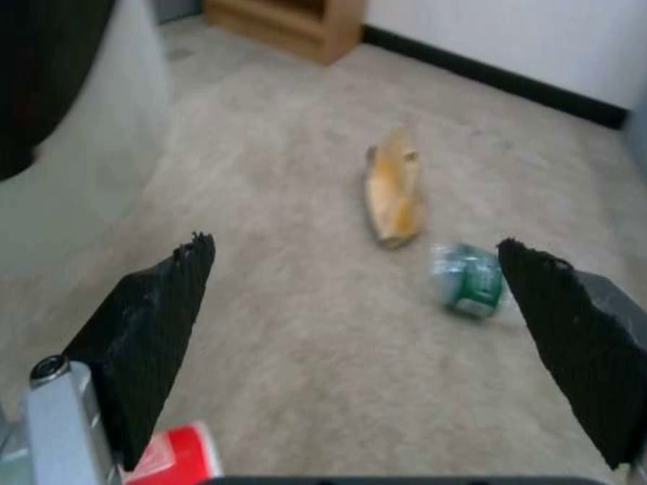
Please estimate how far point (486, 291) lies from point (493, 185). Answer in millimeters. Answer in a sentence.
From point (486, 291) to point (493, 185) it is 314 mm.
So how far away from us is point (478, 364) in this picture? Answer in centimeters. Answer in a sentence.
Point (478, 364) appears at a camera distance of 37.6 cm.
